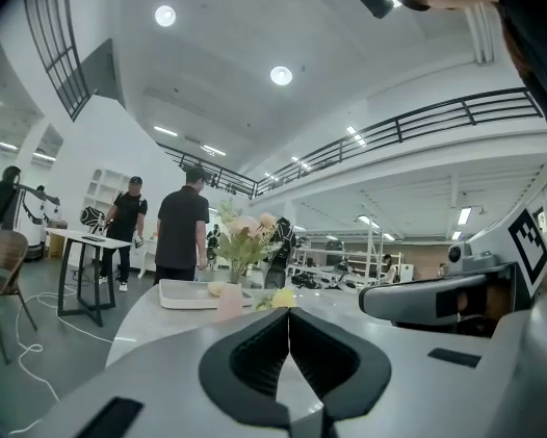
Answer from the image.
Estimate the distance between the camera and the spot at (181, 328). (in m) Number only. 0.28
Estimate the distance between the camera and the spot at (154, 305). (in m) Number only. 0.34
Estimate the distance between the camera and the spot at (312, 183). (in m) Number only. 3.29
